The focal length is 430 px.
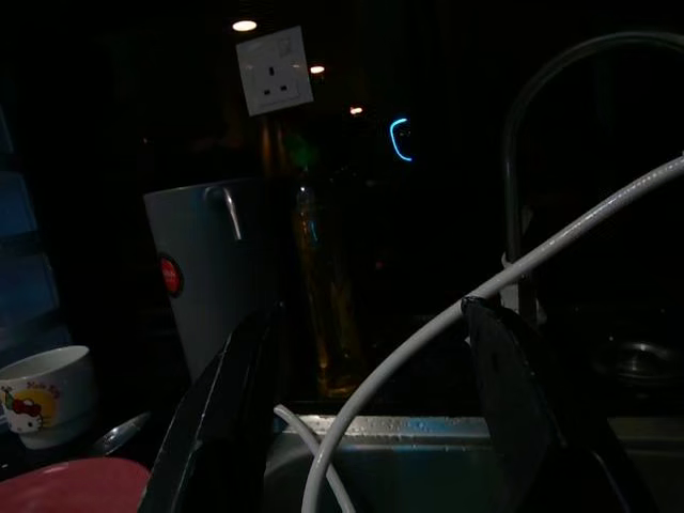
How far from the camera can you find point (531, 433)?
0.228ft

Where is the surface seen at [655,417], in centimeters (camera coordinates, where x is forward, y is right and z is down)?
(36.6, 27.0, 14.9)

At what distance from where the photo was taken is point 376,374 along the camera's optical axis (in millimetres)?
312

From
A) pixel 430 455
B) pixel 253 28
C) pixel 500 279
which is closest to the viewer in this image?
pixel 500 279

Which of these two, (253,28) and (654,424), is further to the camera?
(253,28)

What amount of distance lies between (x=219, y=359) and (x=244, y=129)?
47.8 cm

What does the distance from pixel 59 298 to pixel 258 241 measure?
1.092ft

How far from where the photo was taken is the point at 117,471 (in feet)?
1.161

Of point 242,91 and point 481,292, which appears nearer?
point 481,292

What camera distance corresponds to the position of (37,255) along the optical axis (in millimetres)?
550

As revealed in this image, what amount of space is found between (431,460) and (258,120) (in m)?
0.413

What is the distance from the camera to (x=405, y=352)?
317 millimetres

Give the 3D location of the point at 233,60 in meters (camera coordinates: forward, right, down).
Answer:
(0.504, -0.130, -0.219)

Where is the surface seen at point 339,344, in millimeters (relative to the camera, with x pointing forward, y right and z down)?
(455, -4, 105)

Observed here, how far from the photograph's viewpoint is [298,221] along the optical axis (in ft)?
1.451

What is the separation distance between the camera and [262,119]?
1.671 feet

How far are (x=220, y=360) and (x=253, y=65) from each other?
48.7 cm

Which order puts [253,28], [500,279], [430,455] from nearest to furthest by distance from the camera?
[500,279]
[430,455]
[253,28]

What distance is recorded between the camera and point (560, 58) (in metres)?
0.332

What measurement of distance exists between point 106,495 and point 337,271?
0.907 ft

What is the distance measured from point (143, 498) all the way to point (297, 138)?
0.425m

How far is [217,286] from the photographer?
0.422 m
